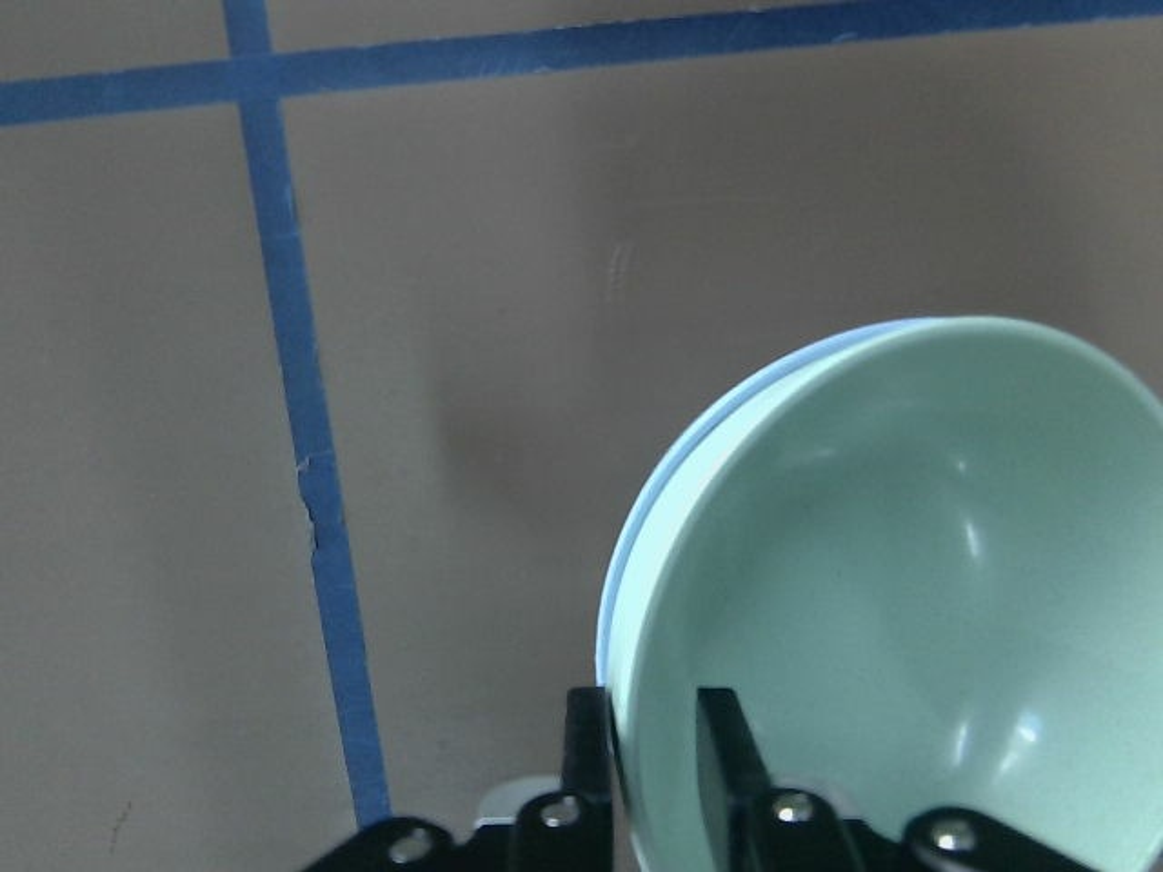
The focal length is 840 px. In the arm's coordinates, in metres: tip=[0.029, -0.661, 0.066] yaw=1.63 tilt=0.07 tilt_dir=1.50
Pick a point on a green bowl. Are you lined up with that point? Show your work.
Green bowl: pixel (905, 553)
Going straight down, the gripper lands at: (651, 741)
Offset right in the picture ~ 0.070 m
Offset up in the picture ~ 0.021 m
Picture right, in the arm's axes = (cos(yaw), sin(yaw)) = (cos(1.63), sin(1.63)) = (-0.059, 0.998)
Picture up, in the arm's axes = (-sin(yaw), cos(yaw)) = (-0.998, -0.059)
Move = offset right * picture right + offset up * picture up = 0.070 * (-0.059, 0.998) + 0.021 * (-0.998, -0.059) = (-0.025, 0.069) m
New position = tip + move = (0.029, -0.661) + (-0.025, 0.069) = (0.004, -0.592) m
Length of the move = sqrt((-0.025)**2 + 0.069**2) = 0.073 m
Lined up (within 0.02 m)? 0.073 >= 0.02, so no
